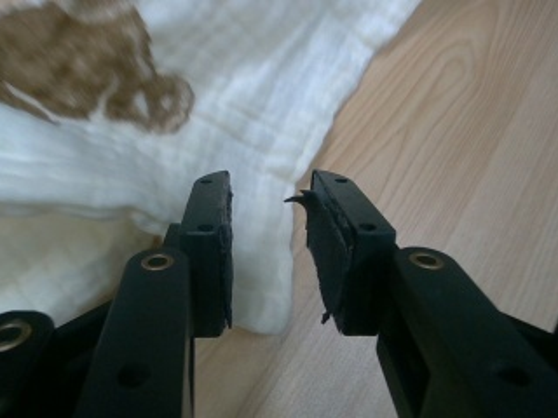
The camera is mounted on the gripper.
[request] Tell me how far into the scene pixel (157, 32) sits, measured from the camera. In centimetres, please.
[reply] About 15.3 centimetres from the camera.
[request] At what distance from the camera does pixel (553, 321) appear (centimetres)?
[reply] Pixel (553, 321) sits about 15.3 centimetres away.
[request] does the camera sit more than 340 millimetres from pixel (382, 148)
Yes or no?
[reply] No
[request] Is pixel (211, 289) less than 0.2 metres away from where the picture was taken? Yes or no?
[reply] Yes
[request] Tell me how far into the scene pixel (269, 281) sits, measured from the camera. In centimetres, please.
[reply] Looks like 13.2 centimetres.
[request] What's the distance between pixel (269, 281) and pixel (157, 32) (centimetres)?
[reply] It's about 11.1 centimetres.
